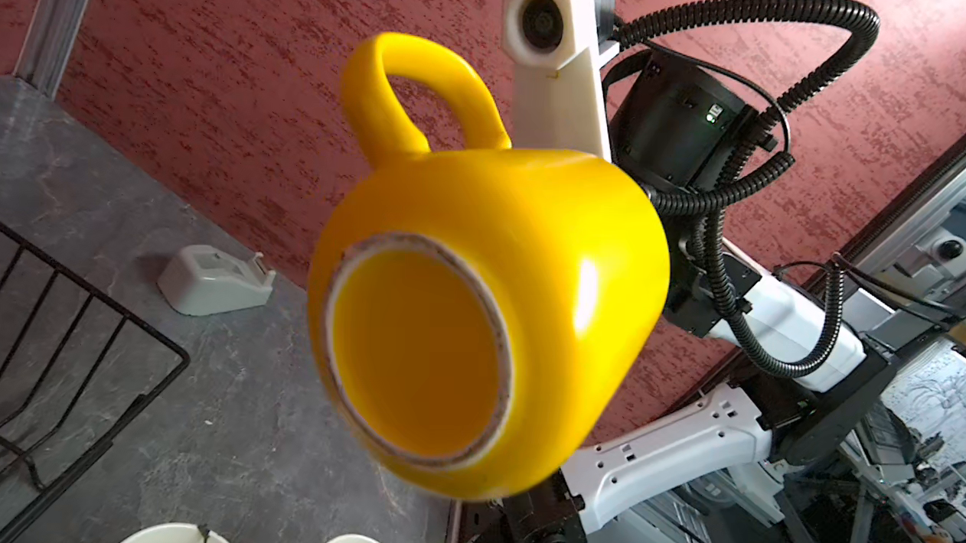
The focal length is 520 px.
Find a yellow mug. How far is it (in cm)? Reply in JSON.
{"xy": [491, 263], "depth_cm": 10.3}
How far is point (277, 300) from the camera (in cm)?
67.0
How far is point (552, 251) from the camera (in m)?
0.104
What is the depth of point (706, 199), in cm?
28.2
